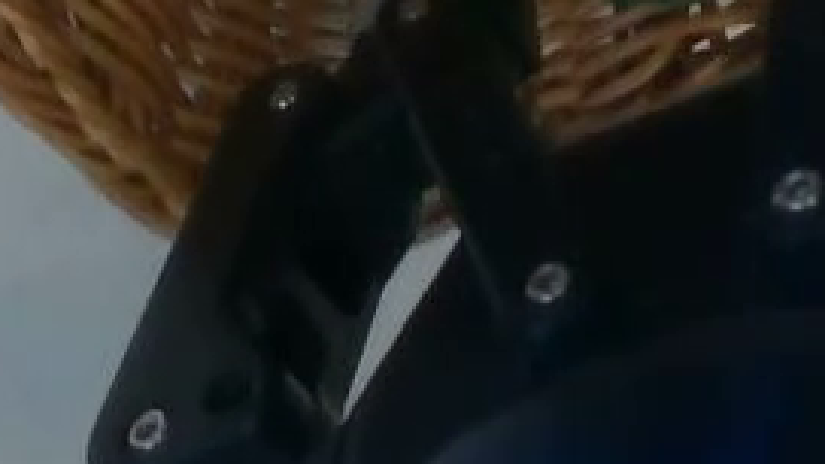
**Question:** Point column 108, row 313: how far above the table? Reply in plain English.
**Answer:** Relative to the table, the height of point column 108, row 313 is 0.0 in.

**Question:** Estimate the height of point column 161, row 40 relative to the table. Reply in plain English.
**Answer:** Point column 161, row 40 is 1.8 in above the table.

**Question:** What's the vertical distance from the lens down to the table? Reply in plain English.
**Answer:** The lens's height over the table is 11.3 in.

